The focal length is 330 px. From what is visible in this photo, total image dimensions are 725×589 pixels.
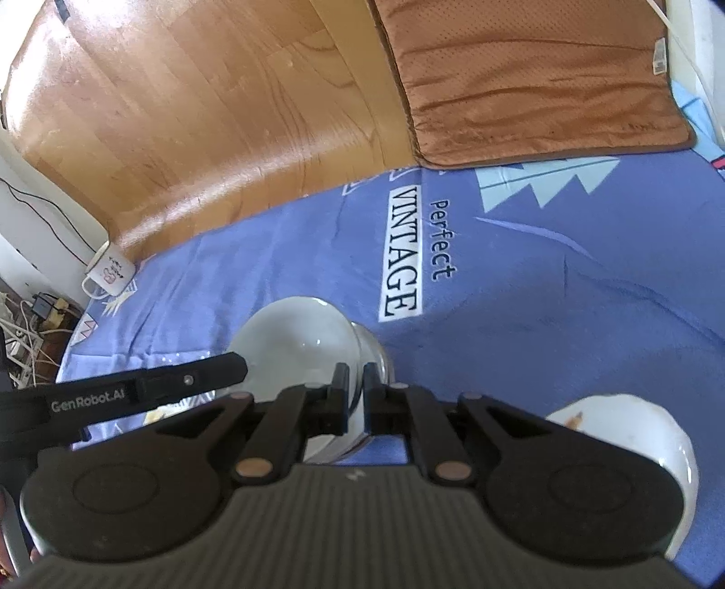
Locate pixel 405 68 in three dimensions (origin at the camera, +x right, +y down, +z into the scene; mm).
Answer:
(62, -257, 328)

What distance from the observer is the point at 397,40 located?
0.984ft

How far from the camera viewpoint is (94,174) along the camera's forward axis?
515mm

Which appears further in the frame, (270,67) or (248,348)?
(270,67)

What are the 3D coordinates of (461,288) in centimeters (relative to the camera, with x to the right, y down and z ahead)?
(8.3, -0.1, 24.6)

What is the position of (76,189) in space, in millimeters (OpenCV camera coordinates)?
(-622, -228, 547)

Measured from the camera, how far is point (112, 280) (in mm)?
556

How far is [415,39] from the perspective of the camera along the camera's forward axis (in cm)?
29.4

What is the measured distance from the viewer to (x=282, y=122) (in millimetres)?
425

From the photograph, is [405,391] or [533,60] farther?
[533,60]

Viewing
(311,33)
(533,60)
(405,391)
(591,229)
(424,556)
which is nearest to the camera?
(424,556)

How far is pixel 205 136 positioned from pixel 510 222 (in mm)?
448

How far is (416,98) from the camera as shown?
357 millimetres

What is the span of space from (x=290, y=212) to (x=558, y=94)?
0.378 metres

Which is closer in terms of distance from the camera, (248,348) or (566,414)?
(566,414)

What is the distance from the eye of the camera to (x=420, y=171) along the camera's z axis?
1.229 feet

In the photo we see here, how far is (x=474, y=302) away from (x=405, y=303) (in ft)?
0.179

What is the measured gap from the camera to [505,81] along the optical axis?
30.9 cm

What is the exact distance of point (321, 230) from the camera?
0.378m

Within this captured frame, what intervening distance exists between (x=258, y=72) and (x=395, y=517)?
470mm

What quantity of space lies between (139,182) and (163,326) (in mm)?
326

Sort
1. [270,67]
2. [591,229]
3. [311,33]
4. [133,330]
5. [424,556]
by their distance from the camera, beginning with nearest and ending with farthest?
[424,556]
[591,229]
[311,33]
[270,67]
[133,330]

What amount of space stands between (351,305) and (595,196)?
243 mm
